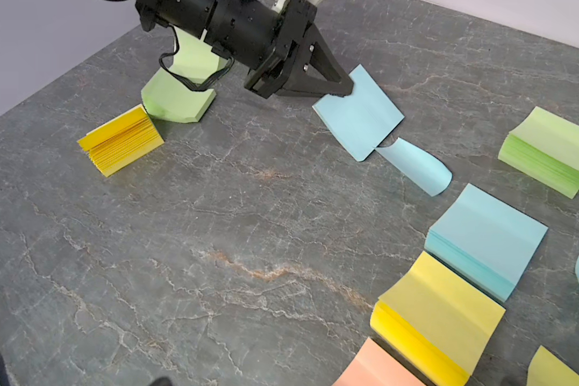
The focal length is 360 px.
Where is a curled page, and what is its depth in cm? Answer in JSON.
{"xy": [417, 165], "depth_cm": 37.7}
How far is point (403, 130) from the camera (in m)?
0.41
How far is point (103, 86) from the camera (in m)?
0.54
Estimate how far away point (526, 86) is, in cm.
43.1
